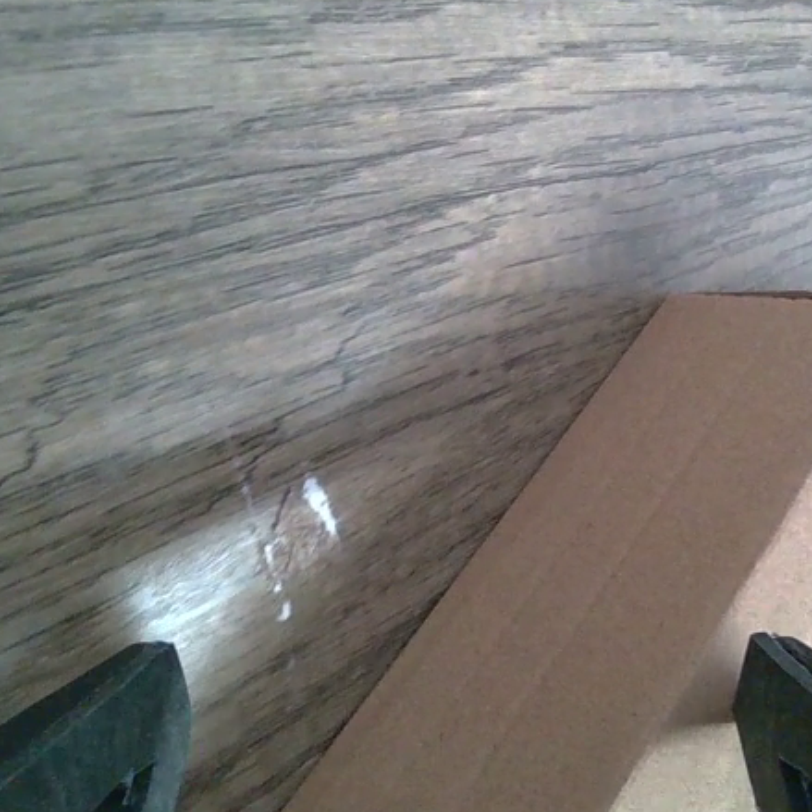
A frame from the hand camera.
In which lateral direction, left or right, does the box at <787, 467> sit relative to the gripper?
Right for the box at <787, 467>.
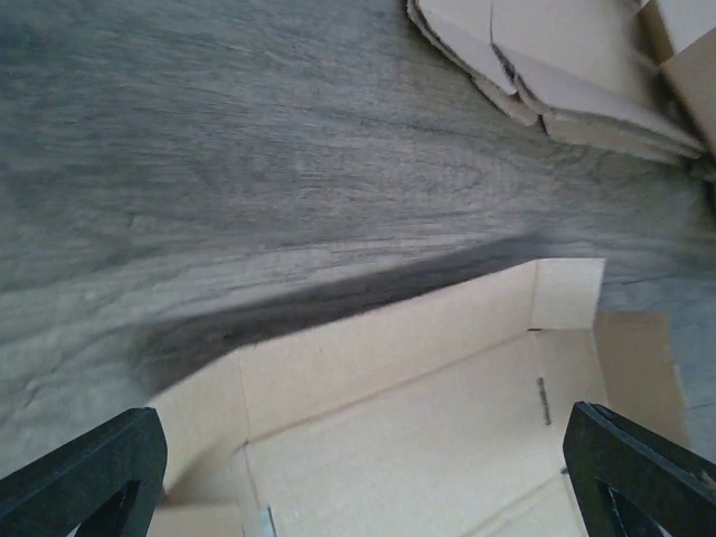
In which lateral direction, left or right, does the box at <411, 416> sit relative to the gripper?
Right for the box at <411, 416>.
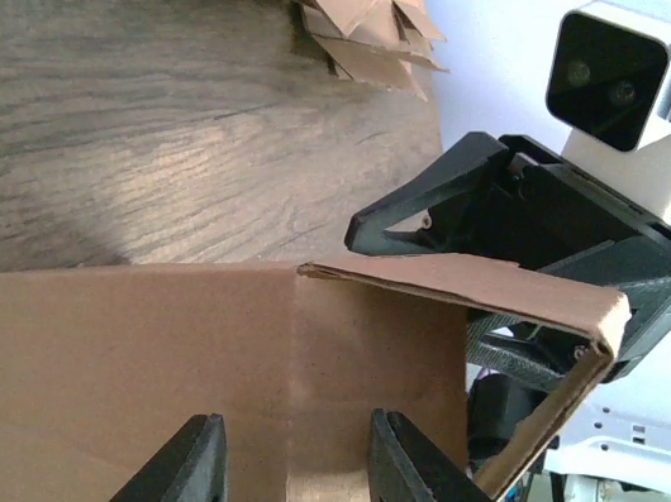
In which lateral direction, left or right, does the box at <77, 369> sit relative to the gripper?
Left for the box at <77, 369>.
